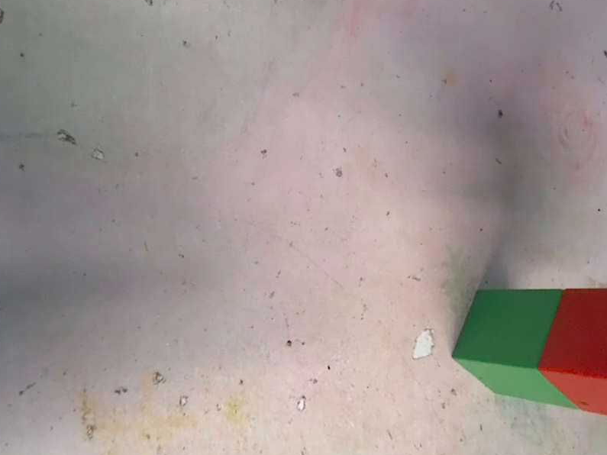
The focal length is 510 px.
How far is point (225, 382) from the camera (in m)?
0.165
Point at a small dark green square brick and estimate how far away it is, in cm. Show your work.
Location: (510, 317)
Opposite edges: (512, 290), (513, 396)
Size in the image = √((513 − 512)² + (396 − 290)²) = 106 px
Real size ≈ 4.1 cm
Distance = focal length × real size / size in the image = 510 × 4.1 / 106 = 19.7 cm
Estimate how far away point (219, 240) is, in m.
0.164
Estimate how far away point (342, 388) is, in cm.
18.6
